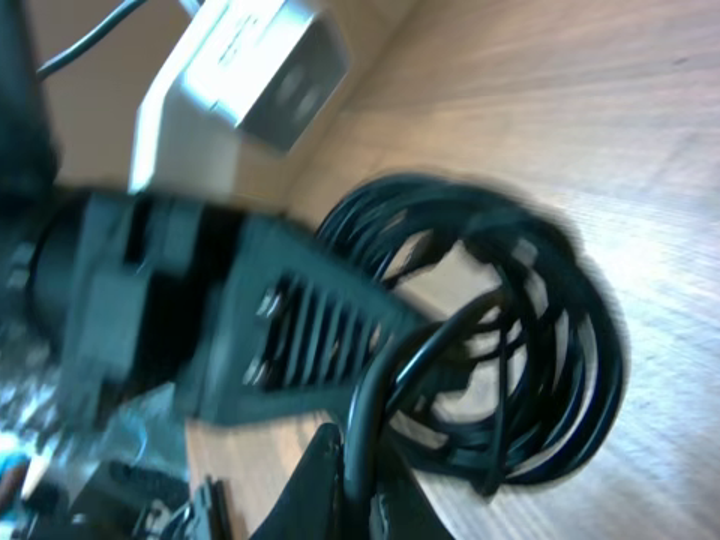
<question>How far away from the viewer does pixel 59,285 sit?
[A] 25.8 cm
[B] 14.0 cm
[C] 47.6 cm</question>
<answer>B</answer>
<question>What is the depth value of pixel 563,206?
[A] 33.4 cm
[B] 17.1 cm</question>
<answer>A</answer>
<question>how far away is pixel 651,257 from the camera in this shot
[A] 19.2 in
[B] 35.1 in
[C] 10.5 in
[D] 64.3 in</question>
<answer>C</answer>
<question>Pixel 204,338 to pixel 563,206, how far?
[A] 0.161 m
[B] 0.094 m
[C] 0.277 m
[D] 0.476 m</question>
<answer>C</answer>
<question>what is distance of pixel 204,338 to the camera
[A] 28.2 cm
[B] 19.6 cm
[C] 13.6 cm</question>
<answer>C</answer>
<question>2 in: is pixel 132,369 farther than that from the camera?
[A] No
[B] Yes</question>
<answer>B</answer>
